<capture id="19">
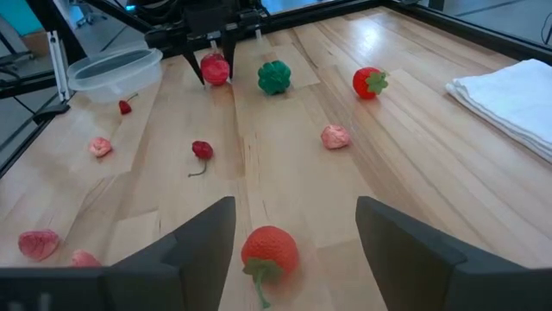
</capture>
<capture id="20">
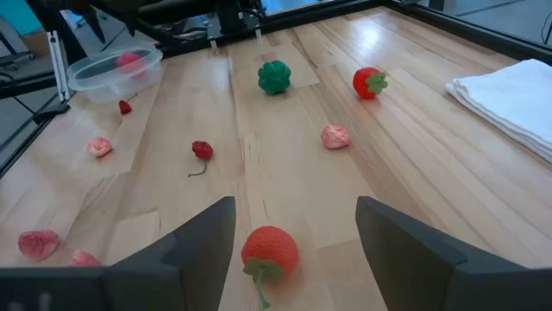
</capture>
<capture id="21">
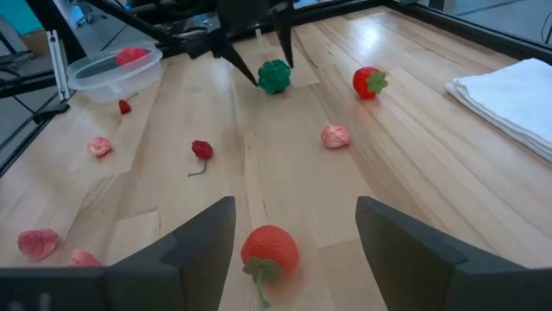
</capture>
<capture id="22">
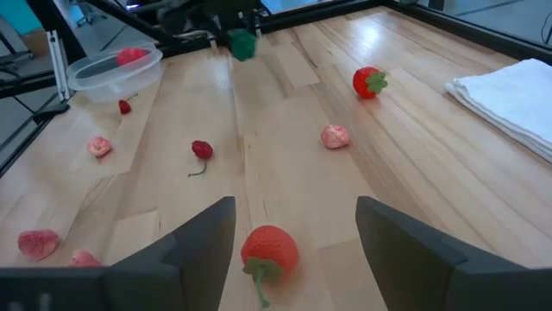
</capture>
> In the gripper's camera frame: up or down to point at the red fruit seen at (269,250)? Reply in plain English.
Head down to aim at the red fruit seen at (269,250).
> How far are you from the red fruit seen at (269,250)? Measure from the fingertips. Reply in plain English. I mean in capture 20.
4 in away.
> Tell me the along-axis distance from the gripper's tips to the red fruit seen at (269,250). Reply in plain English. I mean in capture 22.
Something like 2 in.
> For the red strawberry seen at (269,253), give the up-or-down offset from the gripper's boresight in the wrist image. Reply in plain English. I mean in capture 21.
Around 3 in down, I think.
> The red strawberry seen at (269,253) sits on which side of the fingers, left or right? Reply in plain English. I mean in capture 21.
Left, judging by the image.
